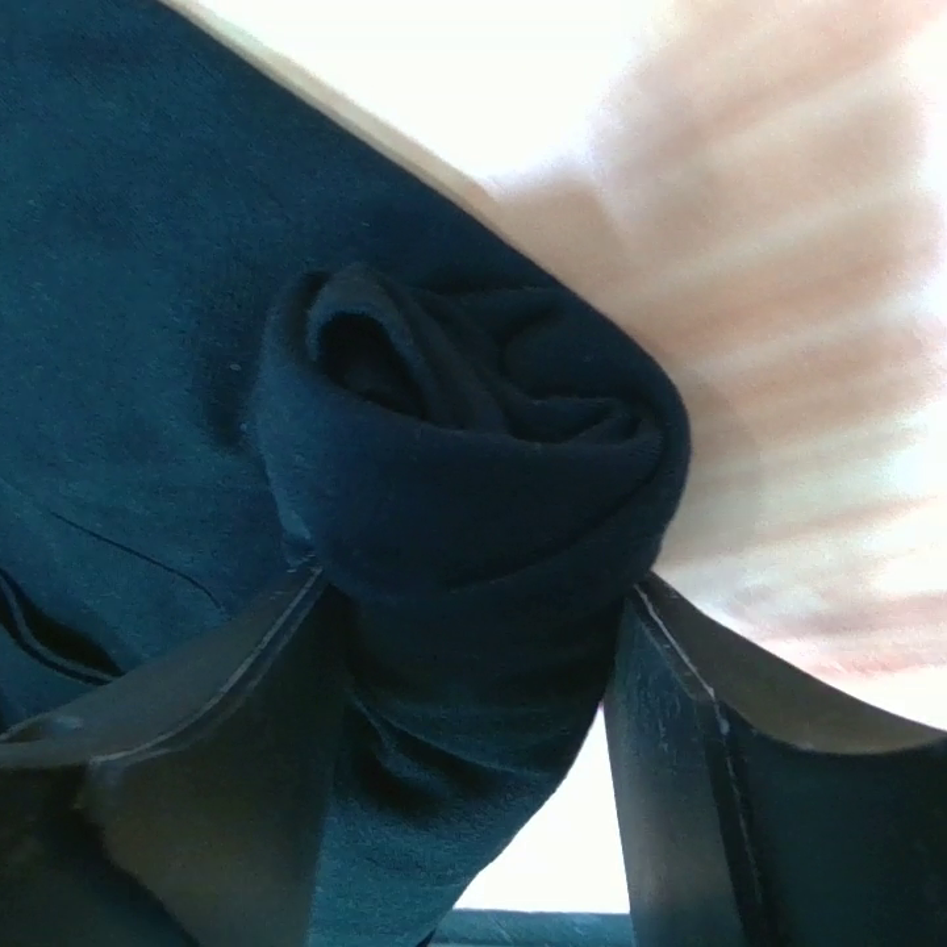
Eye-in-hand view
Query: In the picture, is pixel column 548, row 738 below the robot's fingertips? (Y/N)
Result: Y
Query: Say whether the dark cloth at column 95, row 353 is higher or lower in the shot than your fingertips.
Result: higher
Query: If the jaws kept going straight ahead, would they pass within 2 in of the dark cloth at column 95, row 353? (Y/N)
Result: N
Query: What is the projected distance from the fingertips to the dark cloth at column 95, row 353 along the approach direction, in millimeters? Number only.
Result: 39
